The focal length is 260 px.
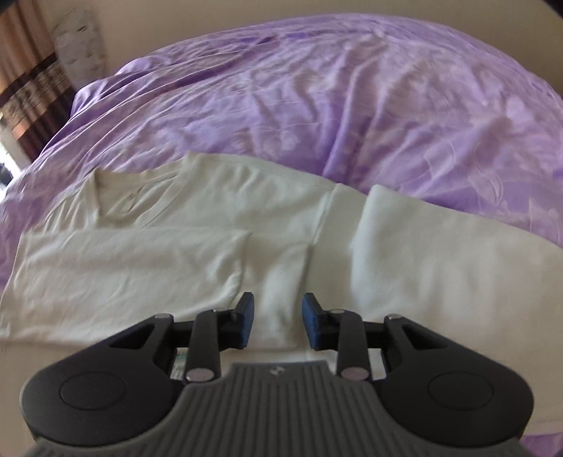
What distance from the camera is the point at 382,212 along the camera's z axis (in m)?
0.204

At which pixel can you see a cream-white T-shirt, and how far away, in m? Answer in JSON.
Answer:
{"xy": [218, 218], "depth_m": 0.255}

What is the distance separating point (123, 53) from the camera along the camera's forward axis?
1260 mm

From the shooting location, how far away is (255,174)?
0.900 feet

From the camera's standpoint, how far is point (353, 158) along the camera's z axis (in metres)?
0.265

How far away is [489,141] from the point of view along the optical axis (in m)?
0.220

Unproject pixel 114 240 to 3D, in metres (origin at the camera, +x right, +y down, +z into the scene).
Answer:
(-0.190, 0.004, 0.265)

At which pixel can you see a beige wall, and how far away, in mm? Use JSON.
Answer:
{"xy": [246, 13], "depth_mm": 1147}

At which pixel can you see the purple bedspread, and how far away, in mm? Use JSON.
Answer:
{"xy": [316, 98], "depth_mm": 338}

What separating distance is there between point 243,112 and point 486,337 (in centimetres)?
38.3

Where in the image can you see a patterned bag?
(81, 38)

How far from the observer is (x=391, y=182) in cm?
24.2

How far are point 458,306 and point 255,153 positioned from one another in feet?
0.841

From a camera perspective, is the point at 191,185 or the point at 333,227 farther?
the point at 191,185

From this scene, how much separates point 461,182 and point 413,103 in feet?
0.525

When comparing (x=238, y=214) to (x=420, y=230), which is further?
(x=238, y=214)

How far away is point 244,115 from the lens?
34.6cm

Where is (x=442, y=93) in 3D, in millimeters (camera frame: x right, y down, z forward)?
(253, -220, 300)

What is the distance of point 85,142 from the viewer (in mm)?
396

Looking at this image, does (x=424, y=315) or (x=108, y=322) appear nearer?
(x=424, y=315)

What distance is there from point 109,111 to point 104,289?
0.426 m
